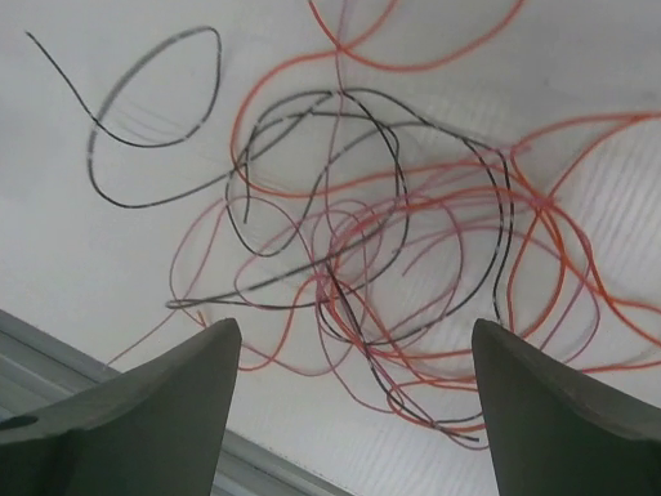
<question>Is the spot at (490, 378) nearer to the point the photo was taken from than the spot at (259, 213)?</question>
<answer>Yep</answer>
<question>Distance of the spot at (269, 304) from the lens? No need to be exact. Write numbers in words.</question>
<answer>Thirty-one centimetres</answer>
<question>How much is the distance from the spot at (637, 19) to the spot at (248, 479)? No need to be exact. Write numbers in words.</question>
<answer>Thirty-five centimetres</answer>
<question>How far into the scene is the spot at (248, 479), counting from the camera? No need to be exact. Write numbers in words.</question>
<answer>Thirty-four centimetres</answer>
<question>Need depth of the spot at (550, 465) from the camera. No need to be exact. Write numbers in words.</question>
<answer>Nine centimetres</answer>
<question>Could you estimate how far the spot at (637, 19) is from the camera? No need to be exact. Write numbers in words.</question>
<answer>Twenty-two centimetres</answer>
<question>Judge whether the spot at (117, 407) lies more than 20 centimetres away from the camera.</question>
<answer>Nope</answer>
